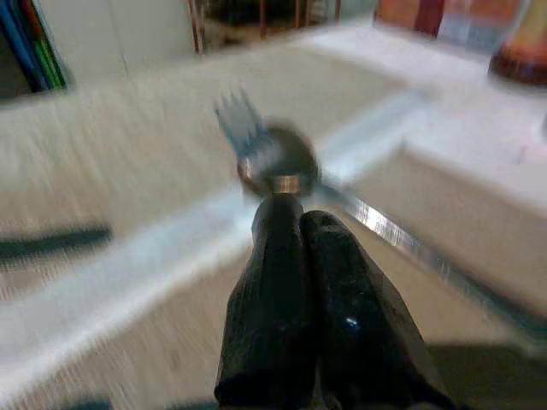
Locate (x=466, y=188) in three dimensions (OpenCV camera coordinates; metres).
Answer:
(0.098, -0.007, 0.173)

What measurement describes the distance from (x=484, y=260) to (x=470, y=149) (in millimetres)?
93

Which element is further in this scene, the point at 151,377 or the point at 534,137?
the point at 534,137

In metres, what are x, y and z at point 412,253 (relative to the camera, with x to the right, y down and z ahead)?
(0.056, 0.021, 0.137)

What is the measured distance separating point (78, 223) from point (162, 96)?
124 millimetres

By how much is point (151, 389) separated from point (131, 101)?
0.191 m

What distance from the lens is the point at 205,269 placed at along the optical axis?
0.129 meters

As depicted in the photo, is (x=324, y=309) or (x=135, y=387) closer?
(x=324, y=309)

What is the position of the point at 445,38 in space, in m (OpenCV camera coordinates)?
(0.174, -0.166, 0.344)

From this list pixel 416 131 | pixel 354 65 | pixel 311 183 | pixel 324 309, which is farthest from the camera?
pixel 354 65

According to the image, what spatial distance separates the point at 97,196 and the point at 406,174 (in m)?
0.153

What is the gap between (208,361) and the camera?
0.102m

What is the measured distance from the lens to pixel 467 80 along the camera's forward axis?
0.935 feet

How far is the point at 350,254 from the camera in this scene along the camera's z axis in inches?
2.73

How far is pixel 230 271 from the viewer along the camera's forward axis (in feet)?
0.422

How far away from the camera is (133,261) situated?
13.0 centimetres

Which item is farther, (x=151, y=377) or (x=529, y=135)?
(x=529, y=135)

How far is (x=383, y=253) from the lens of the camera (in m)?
0.136

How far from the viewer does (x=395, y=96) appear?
0.827ft

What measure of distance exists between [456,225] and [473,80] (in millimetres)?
194

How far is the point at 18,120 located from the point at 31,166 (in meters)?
0.054

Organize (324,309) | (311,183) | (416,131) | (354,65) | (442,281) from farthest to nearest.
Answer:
(354,65), (416,131), (311,183), (442,281), (324,309)

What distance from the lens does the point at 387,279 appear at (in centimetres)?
7.7
